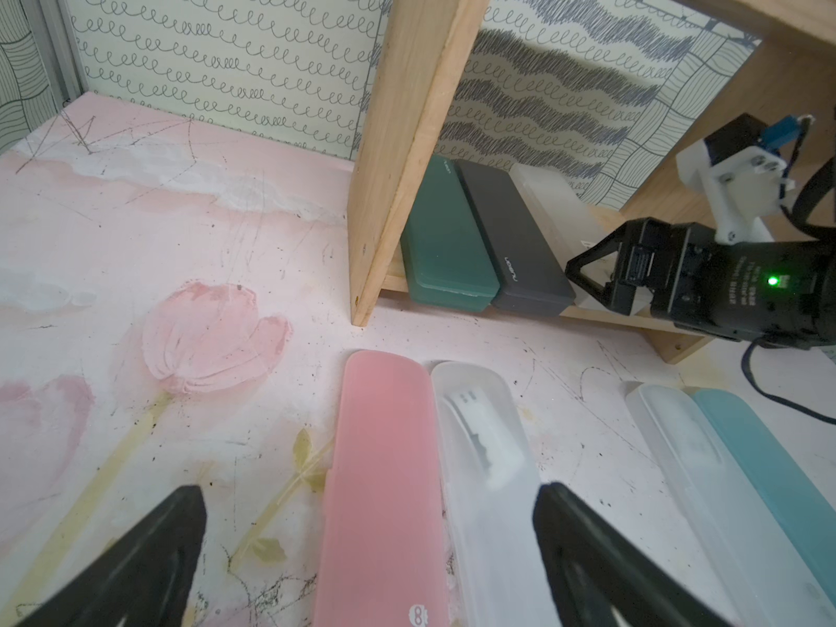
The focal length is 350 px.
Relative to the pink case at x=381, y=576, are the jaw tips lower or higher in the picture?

higher

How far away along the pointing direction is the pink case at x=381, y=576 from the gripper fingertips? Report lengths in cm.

5.1 centimeters

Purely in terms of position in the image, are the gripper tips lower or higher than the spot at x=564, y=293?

lower

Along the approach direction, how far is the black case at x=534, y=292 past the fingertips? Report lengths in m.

0.196 meters

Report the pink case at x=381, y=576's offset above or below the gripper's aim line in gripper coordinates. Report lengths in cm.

13.1 centimeters down

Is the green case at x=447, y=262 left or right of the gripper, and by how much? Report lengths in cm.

6.2 centimeters to the right

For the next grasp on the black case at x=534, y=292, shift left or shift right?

right

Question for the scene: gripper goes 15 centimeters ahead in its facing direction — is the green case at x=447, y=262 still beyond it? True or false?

true

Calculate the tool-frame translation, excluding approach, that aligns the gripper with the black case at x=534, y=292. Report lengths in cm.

13.4 centimeters to the right, 3.2 centimeters down

